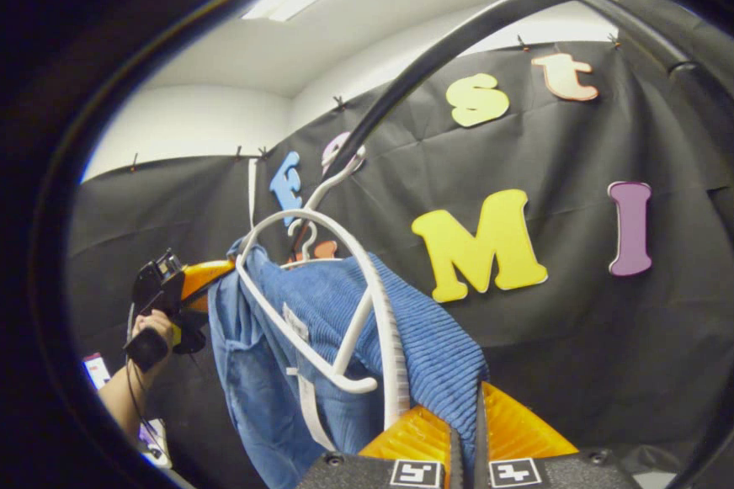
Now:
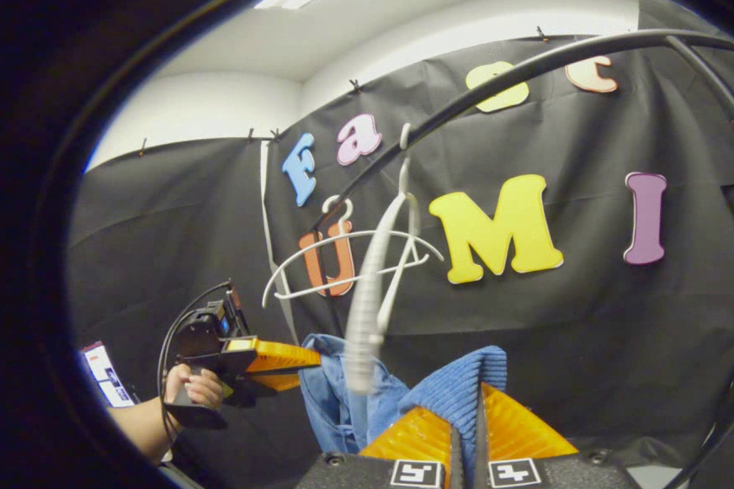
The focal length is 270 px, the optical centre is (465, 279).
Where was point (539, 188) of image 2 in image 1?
[520, 202]
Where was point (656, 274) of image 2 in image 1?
[644, 285]
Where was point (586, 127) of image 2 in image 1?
[567, 138]
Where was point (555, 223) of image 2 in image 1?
[538, 238]
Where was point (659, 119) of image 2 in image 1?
[641, 126]
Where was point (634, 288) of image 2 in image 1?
[622, 299]
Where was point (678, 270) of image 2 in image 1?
[667, 279]
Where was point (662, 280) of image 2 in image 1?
[650, 291]
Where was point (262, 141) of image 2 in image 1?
[250, 159]
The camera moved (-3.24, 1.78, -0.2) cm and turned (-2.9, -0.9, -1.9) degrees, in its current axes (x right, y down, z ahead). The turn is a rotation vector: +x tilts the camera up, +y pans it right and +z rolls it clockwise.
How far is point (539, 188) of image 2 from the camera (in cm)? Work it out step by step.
Same point in image 1: (520, 202)
Lens distortion: too large to triangulate
Depth ≈ 69.3 cm
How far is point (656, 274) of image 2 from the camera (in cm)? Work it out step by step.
Same point in image 1: (644, 285)
Lens distortion: too large to triangulate
Depth ≈ 63.7 cm
